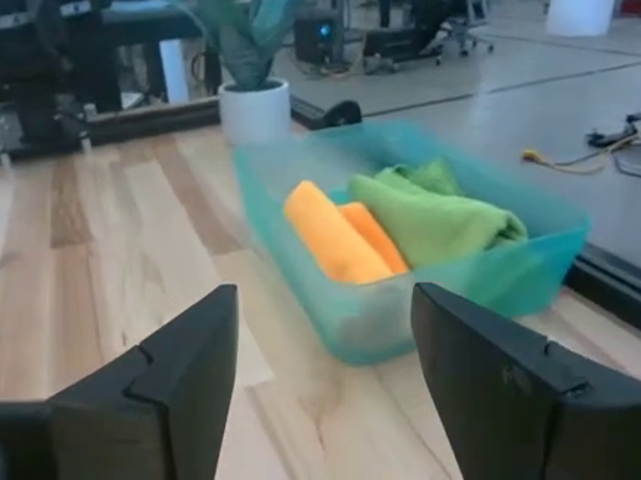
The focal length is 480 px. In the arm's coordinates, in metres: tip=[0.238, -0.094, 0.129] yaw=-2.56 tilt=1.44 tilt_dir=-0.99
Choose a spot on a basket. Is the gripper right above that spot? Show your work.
Basket: at (542, 252)
Where the gripper would land: below the image
Error right in the image ≈ 0.149 m
Error up in the image ≈ 0.158 m
Image right, in the arm's axes = (cos(yaw), sin(yaw)) = (cos(-2.56), sin(-2.56)) = (-0.836, -0.549)
Image up, in the arm's axes = (-sin(yaw), cos(yaw)) = (0.549, -0.836)
Move = error right × image right + error up × image up = 0.149 × (-0.836, -0.549) + 0.158 × (0.549, -0.836) = (-0.038, -0.214) m
Goal = tip + move = (0.238, -0.094) + (-0.038, -0.214) = (0.200, -0.308) m
Length of the move = √((-0.038)² + (-0.214)²) = 0.217 m
Lined up (within 0.02 m)? 0.217 ≥ 0.02, so no
